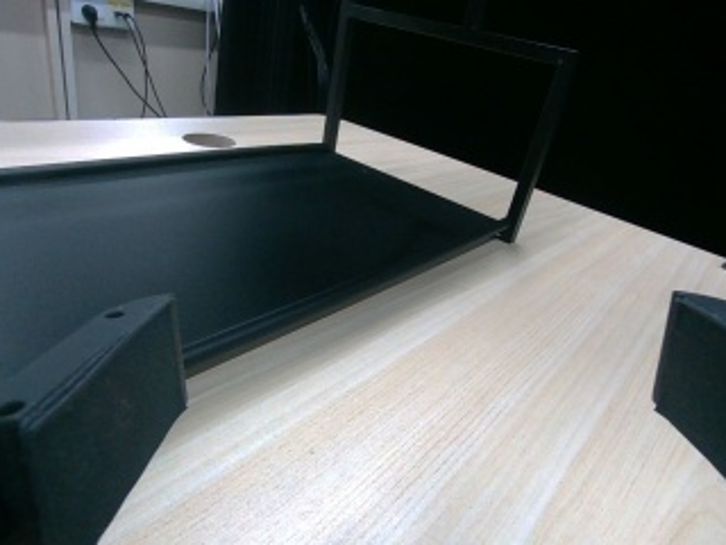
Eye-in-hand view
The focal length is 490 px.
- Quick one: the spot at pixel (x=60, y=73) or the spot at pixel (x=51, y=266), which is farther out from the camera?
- The spot at pixel (x=60, y=73)
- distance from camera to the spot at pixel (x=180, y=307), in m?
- 0.230 metres
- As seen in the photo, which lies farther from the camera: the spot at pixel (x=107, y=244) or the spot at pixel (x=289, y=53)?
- The spot at pixel (x=289, y=53)
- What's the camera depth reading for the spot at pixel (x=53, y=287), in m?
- 0.228 metres
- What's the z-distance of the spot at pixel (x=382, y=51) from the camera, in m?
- 1.310 metres
